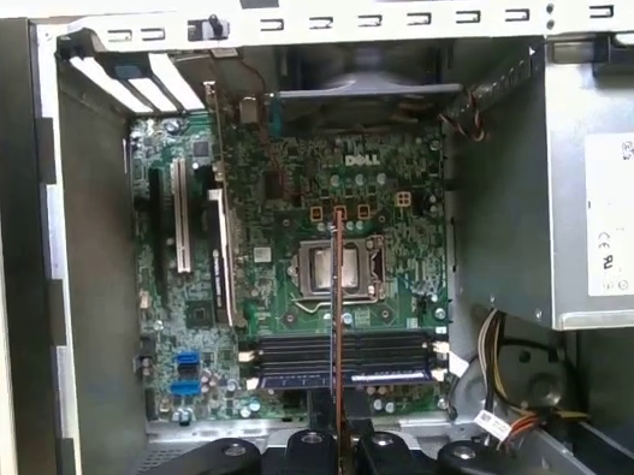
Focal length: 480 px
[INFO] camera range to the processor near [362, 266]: 0.371 metres.
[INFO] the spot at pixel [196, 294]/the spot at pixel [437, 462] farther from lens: The spot at pixel [196, 294].
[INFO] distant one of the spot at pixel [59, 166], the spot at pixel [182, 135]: The spot at pixel [182, 135].
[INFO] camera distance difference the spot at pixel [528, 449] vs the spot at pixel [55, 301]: 0.125 metres.
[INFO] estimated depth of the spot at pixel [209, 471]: 0.095 metres.
